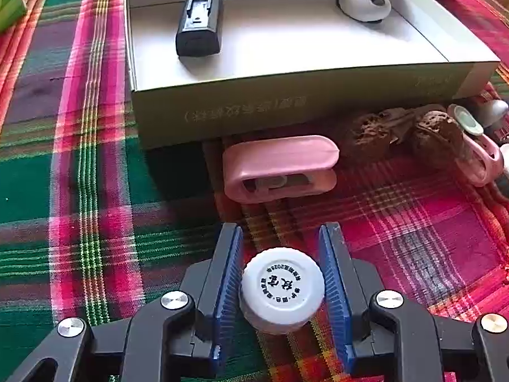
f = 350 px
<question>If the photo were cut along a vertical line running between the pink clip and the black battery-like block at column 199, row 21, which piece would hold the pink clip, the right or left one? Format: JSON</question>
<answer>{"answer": "right"}</answer>
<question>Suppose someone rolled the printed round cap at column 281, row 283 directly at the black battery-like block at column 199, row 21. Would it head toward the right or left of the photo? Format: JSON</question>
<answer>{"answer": "left"}</answer>
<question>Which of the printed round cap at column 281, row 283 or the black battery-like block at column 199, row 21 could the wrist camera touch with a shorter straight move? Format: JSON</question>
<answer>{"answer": "the printed round cap"}</answer>
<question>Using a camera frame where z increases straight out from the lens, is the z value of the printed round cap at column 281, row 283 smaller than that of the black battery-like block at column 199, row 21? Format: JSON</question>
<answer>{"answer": "yes"}</answer>
